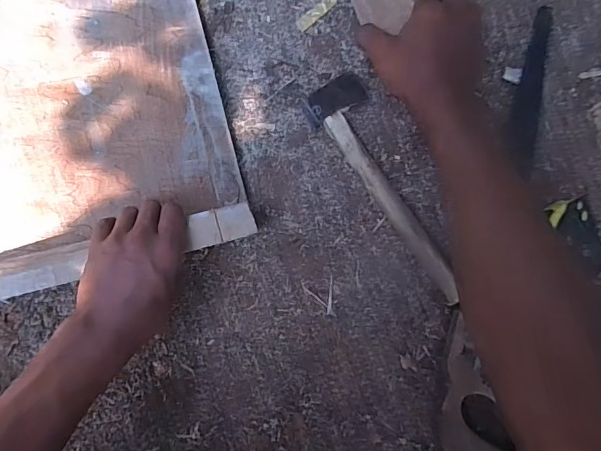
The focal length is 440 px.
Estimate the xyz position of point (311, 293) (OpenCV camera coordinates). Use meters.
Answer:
(0.010, 0.071, 0.476)

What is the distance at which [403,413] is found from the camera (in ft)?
1.587

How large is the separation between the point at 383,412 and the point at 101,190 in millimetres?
371

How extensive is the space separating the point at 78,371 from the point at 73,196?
20.0 cm

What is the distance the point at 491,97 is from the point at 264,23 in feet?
0.909

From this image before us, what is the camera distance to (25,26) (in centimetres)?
43.3

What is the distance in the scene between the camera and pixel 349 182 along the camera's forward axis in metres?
0.495

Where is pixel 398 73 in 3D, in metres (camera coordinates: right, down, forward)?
(0.085, -0.136, 0.398)

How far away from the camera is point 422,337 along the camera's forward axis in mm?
494

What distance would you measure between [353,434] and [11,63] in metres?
0.532

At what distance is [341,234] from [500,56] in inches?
11.19

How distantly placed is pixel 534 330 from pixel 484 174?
122mm

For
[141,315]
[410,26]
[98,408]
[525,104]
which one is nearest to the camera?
[141,315]

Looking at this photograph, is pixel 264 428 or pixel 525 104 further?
pixel 525 104

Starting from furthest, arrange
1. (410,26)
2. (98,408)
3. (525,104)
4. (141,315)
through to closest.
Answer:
(525,104) → (98,408) → (410,26) → (141,315)

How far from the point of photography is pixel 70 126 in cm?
43.1

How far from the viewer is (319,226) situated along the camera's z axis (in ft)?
1.591

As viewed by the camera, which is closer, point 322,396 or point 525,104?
point 322,396

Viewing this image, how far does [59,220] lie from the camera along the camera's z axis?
1.387 feet

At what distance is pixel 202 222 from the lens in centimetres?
39.8

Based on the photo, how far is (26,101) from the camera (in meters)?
0.424

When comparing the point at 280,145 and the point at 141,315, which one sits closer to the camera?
the point at 141,315

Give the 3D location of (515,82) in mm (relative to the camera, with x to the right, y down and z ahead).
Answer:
(243, -165, 531)
